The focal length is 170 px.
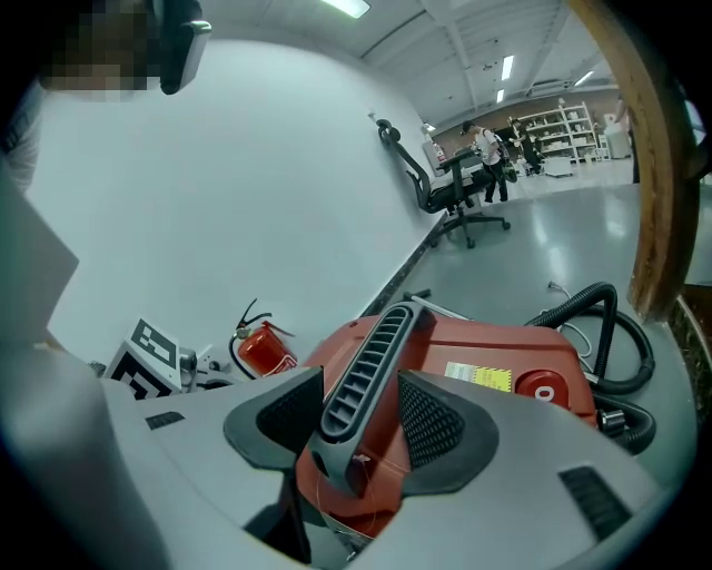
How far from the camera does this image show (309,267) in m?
0.70

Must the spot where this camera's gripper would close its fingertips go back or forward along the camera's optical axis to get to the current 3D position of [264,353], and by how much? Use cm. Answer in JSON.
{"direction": "forward", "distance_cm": 33.6}

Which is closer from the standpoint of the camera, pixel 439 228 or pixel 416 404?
pixel 416 404

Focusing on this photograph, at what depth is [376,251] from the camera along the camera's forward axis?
0.99m

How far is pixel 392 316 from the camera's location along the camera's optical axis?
0.432 ft

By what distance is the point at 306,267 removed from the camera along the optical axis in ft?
2.25

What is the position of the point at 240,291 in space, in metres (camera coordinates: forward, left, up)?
(0.508, 0.403, -0.017)

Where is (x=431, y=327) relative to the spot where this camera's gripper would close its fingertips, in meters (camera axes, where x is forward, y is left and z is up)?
(0.036, -0.073, 0.015)

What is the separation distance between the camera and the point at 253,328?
1.572 ft

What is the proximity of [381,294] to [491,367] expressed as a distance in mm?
886

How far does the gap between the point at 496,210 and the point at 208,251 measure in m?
2.33

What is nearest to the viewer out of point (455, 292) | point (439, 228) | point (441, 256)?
point (455, 292)

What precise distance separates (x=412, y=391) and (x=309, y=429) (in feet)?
0.22

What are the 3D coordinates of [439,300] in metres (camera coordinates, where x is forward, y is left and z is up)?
(0.830, -0.428, -0.073)

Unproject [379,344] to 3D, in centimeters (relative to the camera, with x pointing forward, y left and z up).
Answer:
(11.4, -1.5, -4.1)

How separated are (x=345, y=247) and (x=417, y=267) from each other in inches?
26.53

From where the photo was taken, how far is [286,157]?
0.62m

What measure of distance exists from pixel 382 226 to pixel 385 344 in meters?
1.04

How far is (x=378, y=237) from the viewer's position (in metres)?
1.02

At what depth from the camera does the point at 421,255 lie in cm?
137.3

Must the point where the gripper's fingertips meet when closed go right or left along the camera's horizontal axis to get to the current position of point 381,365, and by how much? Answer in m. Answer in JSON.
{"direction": "right", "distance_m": 0.021}

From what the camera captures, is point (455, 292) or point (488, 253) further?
point (488, 253)

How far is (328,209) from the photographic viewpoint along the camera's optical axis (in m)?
0.78

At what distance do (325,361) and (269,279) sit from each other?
52.6 centimetres

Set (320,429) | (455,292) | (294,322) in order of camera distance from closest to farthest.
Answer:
(320,429)
(294,322)
(455,292)

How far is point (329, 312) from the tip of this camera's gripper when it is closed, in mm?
662

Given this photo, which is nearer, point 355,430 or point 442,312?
point 355,430
